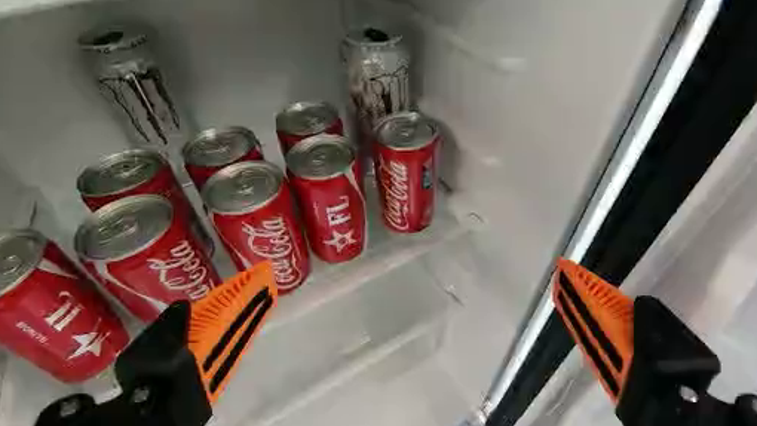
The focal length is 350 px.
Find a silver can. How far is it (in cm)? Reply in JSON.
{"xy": [134, 86], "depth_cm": 30.6}
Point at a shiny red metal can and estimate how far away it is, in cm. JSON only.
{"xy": [250, 202], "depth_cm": 22.8}
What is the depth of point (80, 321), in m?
0.219
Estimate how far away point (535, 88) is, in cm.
23.8
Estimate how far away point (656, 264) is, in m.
0.217
